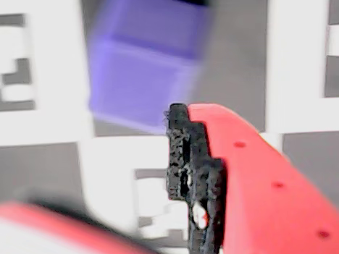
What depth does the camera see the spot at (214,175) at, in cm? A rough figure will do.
9 cm
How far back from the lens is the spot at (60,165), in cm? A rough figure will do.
27 cm
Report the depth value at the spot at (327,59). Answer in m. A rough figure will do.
0.23 m
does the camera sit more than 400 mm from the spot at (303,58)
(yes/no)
no
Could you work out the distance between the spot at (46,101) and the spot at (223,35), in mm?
100 mm
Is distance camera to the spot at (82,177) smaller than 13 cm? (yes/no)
no
